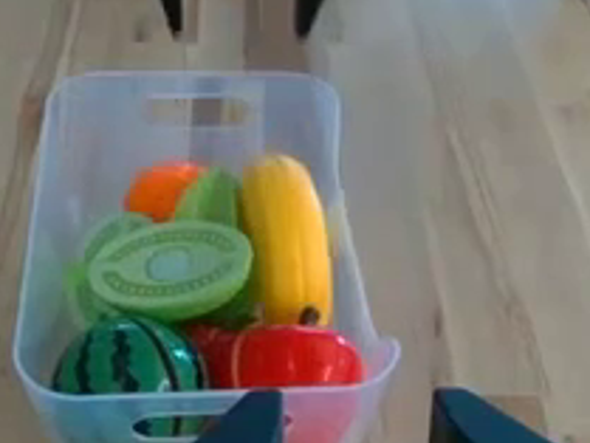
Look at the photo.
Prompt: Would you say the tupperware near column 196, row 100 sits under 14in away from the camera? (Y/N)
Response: N.

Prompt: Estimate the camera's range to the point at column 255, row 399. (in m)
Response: I'd say 0.100m.

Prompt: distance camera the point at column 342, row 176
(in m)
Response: The camera is 0.525m from the point at column 342, row 176.

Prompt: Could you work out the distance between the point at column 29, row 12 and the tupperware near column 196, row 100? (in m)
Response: 0.214m

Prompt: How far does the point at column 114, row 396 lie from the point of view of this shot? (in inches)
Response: I'd estimate 12.1in.

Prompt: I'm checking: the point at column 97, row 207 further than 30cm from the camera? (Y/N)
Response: Y.

